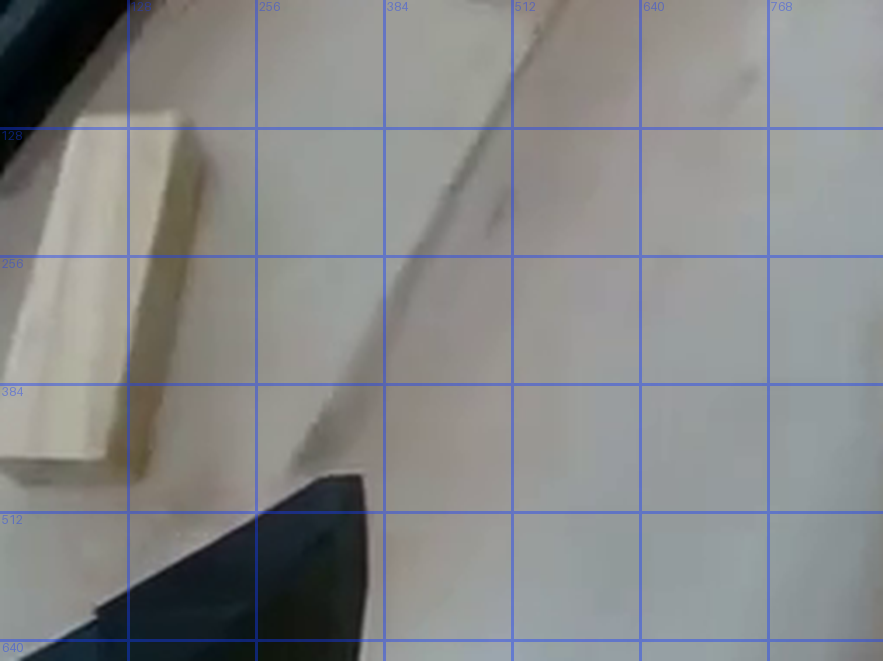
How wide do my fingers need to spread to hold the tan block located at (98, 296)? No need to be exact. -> 29 millimeters
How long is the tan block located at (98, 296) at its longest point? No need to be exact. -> 79 millimeters
